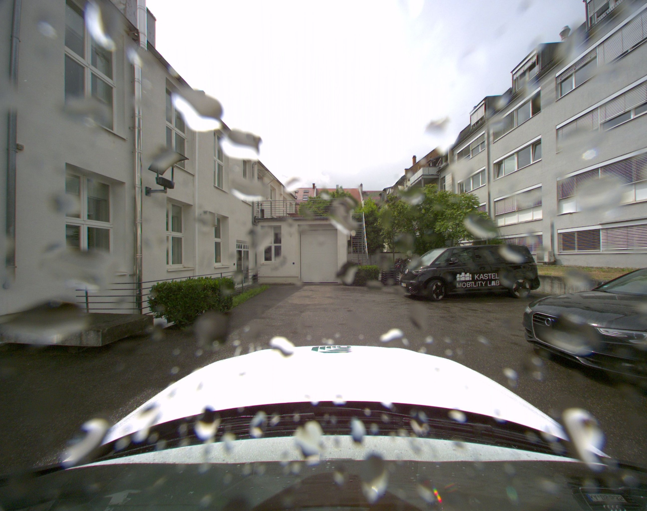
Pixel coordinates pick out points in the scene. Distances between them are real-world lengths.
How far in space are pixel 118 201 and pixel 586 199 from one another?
2063cm

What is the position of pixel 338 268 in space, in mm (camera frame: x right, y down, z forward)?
(645, 840, 14804)

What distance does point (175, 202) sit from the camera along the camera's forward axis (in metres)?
8.93

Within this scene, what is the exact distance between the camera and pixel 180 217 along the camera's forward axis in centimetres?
940

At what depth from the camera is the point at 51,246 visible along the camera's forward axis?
489 centimetres

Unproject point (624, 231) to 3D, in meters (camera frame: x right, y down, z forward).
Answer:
(13.90, -1.03, 11.35)

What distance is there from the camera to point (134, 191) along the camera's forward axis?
6756 millimetres

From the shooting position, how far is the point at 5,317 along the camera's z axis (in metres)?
4.25

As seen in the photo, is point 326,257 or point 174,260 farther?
point 326,257

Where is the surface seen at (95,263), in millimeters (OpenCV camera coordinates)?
(-6416, 252, 6671)

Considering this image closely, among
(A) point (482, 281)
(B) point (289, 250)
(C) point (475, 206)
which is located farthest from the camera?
(C) point (475, 206)

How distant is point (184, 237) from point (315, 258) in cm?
797

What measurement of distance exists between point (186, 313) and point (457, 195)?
23520mm

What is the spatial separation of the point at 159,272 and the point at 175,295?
3340 millimetres

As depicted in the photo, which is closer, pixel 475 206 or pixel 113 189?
pixel 113 189

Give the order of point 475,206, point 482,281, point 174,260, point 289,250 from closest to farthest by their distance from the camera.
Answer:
1. point 482,281
2. point 174,260
3. point 289,250
4. point 475,206

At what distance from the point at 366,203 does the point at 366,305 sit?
2166 cm

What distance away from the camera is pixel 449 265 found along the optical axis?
8.44 m

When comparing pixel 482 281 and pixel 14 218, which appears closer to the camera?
pixel 14 218

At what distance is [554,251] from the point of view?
14.4 m

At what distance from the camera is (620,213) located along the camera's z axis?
11346 millimetres

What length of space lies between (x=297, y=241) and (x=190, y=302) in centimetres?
1024

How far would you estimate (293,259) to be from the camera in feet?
49.5
